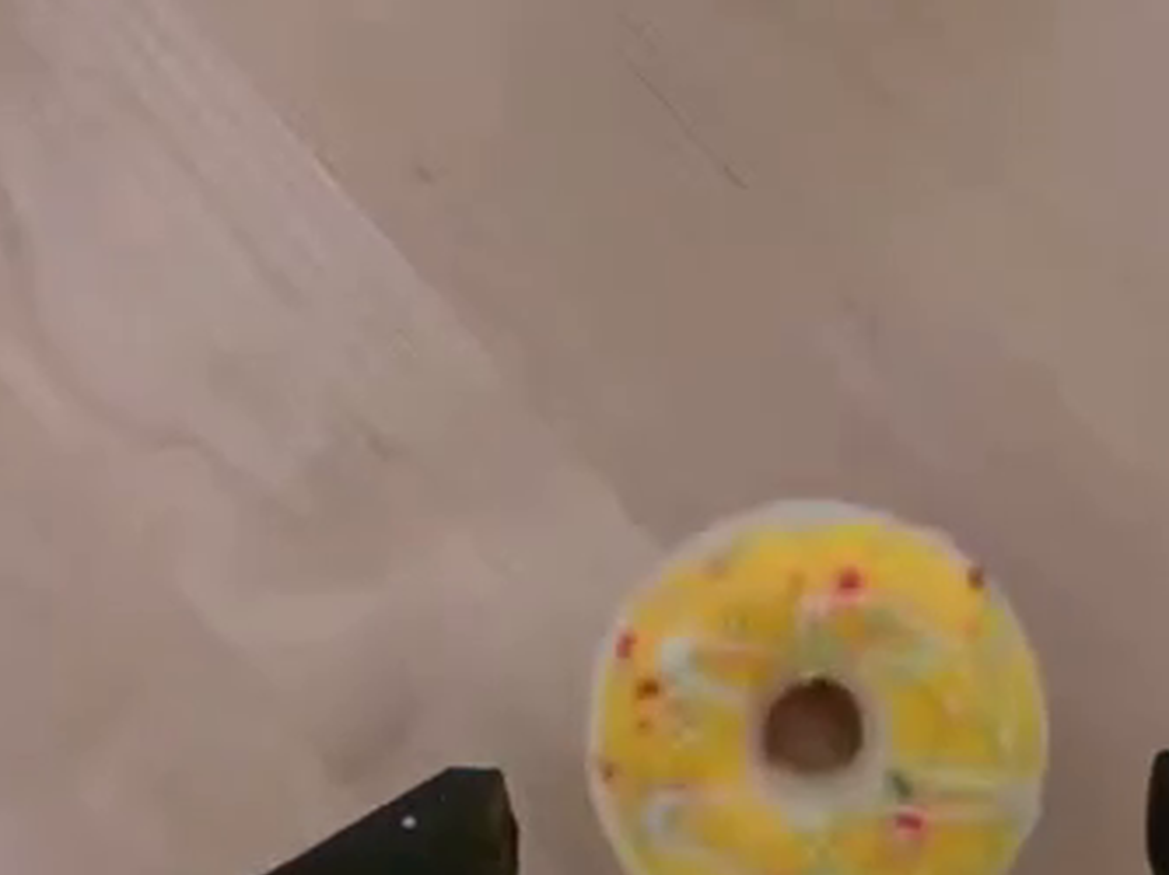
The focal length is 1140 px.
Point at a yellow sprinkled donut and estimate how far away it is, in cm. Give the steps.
Location: (813, 677)
Opposite edges: (589, 738), (1044, 738)
Span in the image = 1044 - 589 = 455 px
True span ≈ 4.6 cm
Distance = focal length · true span / span in the image = 1140 · 4.6 / 455 = 11.5 cm
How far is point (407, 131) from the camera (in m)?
0.141
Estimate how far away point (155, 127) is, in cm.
14.4
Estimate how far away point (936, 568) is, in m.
0.112
